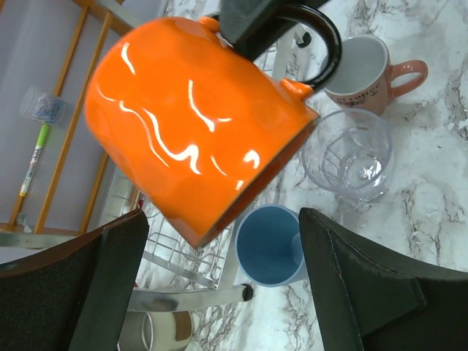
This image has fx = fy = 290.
[request] I want to know how far the light blue cup at pixel (268, 248) is from the camera. Roughly is fine. Write numbers in words.
[reply] Thirteen inches.
[request] I want to know how far the tan cup at pixel (361, 94) is from the camera. Roughly is fine. Write numbers in words.
[reply] Eleven inches.
[request] I want to know how far the orange mug at pixel (197, 126) is from the camera. Roughly is fine. Write numbers in words.
[reply] Four inches.
[request] Which way should I jog the tool to line it up with the light blue cup at pixel (268, 248), left or right?
[reply] Right.
[request] Is the target, the tan cup at pixel (361, 94), left or right of where the fingers are?
[reply] Right.
